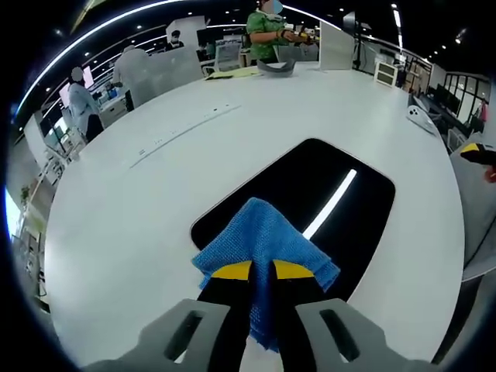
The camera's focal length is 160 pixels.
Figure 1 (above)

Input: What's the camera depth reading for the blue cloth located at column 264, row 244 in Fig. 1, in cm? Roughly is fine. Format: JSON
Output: {"result_cm": 12}
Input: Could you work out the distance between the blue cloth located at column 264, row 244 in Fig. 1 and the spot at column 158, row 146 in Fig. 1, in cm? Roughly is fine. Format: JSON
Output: {"result_cm": 29}
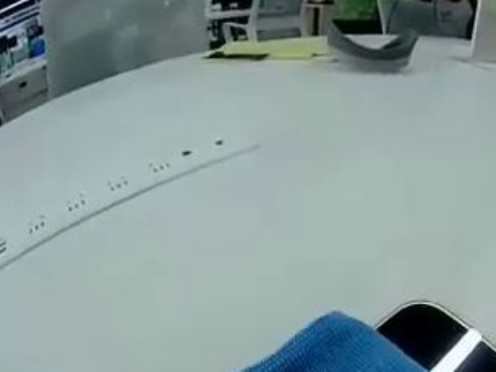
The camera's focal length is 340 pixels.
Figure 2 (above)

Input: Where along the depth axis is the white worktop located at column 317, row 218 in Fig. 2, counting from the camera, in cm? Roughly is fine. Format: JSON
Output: {"result_cm": 23}
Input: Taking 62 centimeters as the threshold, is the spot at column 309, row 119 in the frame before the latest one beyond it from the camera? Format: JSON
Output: {"result": false}
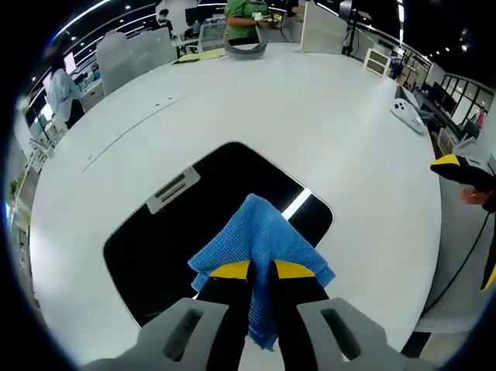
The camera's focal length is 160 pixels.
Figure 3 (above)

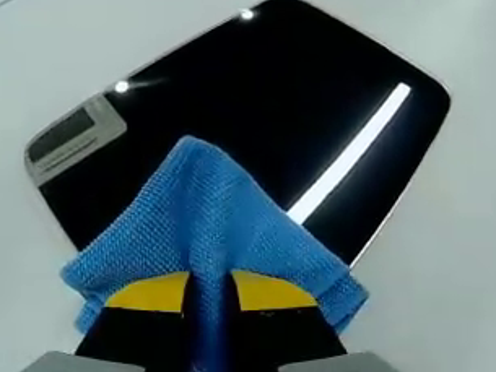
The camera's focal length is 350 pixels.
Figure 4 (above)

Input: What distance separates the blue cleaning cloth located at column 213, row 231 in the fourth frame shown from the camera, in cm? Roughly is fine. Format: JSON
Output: {"result_cm": 12}
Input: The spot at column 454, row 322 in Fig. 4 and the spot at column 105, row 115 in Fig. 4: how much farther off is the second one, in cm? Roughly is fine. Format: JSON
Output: {"result_cm": 4}
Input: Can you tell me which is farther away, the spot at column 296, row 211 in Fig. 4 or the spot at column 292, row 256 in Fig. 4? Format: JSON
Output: {"result": "spot at column 296, row 211 in Fig. 4"}
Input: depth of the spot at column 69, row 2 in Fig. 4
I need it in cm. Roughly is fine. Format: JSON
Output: {"result_cm": 24}
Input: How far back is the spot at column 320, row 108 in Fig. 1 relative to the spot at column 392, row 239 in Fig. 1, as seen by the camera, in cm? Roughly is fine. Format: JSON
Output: {"result_cm": 21}
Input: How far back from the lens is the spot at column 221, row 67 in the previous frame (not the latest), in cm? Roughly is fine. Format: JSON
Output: {"result_cm": 42}
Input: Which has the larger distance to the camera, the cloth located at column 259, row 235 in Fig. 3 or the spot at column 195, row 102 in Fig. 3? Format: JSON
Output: {"result": "spot at column 195, row 102 in Fig. 3"}
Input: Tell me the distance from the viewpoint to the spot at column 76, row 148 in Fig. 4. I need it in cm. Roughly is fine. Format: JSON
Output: {"result_cm": 16}
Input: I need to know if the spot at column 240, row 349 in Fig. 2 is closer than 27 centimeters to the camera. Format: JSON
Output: {"result": true}
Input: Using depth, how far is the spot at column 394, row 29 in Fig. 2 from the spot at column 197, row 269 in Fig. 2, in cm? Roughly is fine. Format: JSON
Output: {"result_cm": 135}
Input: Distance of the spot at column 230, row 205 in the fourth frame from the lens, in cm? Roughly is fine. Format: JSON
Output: {"result_cm": 13}
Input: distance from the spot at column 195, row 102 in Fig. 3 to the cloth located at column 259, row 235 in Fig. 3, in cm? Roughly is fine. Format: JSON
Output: {"result_cm": 29}
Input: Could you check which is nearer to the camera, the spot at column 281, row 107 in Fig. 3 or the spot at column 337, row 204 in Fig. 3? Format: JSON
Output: {"result": "spot at column 337, row 204 in Fig. 3"}
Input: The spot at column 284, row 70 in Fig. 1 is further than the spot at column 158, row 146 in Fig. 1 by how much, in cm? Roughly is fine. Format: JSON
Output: {"result_cm": 28}
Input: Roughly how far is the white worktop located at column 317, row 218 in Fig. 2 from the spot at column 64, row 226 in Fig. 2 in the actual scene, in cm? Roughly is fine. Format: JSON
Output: {"result_cm": 21}
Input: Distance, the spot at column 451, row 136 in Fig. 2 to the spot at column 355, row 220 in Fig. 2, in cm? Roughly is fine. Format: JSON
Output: {"result_cm": 20}
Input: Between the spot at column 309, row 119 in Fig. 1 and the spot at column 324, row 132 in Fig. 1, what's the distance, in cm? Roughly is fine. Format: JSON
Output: {"result_cm": 5}
